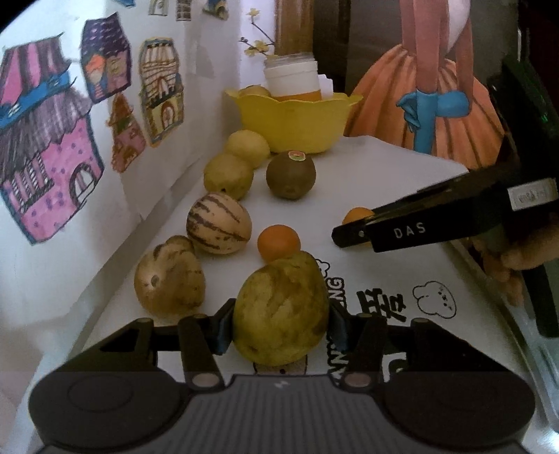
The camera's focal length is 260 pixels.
(1) Quick sanity check: the spot at pixel (272, 254) more than 45 centimetres out from the camera? (yes/no)
Solution: No
(2) Is the distance from the camera to the spot at pixel (227, 186) smaller than the distance from the camera to the spot at pixel (143, 222)? (yes/no)
Solution: No
(3) Under 10 centimetres from the camera, the spot at pixel (396, 234)? (yes/no)
Solution: No
(4) Hey, which is nearer the camera, the spot at pixel (128, 81) or the spot at pixel (473, 150)? Reply in plain English.
Solution: Of the spot at pixel (128, 81) and the spot at pixel (473, 150), the shallower in depth is the spot at pixel (128, 81).
(5) Judge whether the spot at pixel (153, 140) lies more than 8 centimetres away from the camera. (yes/no)
Solution: Yes
(6) Between the spot at pixel (227, 186) and the spot at pixel (143, 222), how far is it? Reply in plain English.
Solution: The Euclidean distance from the spot at pixel (143, 222) to the spot at pixel (227, 186) measures 9.0 centimetres.
